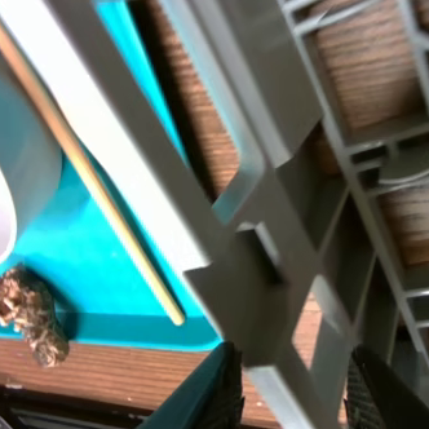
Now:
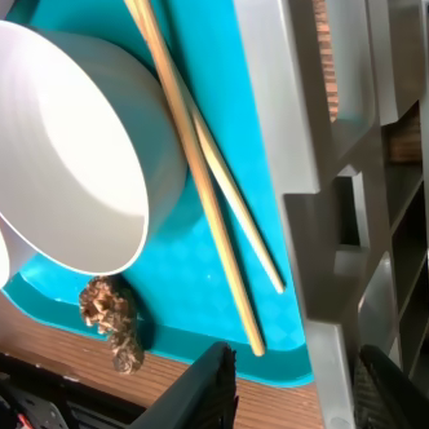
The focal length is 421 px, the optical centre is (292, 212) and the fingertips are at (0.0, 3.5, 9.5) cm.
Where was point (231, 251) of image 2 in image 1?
[128, 226]
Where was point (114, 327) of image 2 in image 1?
[29, 322]
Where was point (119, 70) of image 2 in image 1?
out of view
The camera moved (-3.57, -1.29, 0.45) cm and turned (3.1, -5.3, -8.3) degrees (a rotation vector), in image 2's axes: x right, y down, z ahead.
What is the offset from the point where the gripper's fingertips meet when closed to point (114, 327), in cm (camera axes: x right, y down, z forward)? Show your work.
Same point in image 1: (29, 322)
Lens distortion: small
With the camera's turn undone = (29, 322) rotated by (-3.1, 5.3, 8.3) degrees = (63, 305)
Disparity in x = 63 - 114 = -51 px
Pixels from centre = 63 - 292 = -229 px
Depth = (focal length * move right - pixels from centre * move ahead) / disparity = (421 * (-3.57) - (-229) * 0.45) / (-51) = (-1502.97 - (-103.05)) / (-51) = -1399.92 / (-51) = 27.4 cm
Right of the camera = (x - centre x) * depth / focal length = (114 - 292) * 27.4 / 421 = -11.6 cm
Down from the camera = (y - centre y) * depth / focal length = (327 - 212) * 27.4 / 421 = 7.5 cm
Offset = (right, down, depth) - fingertips = (-11.6, 7.5, 27.4) - (0.0, 3.5, 9.5) = (-11.6, 4.0, 17.9) cm
Would the fingertips close on that exact spot? no
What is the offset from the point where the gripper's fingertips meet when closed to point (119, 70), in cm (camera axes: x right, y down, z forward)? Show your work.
Same point in image 1: out of view, so can't triangulate
Estimated depth: about 16.7 cm
Right of the camera = (x - centre x) * depth / focal length = (119 - 292) * 16.7 / 421 = -6.9 cm
Down from the camera = (y - centre y) * depth / focal length = (70 - 212) * 16.7 / 421 = -5.6 cm
Offset = (right, down, depth) - fingertips = (-6.9, -5.6, 16.7) - (0.0, 3.5, 9.5) = (-6.9, -9.1, 7.2) cm
Would the fingertips close on that exact spot? no
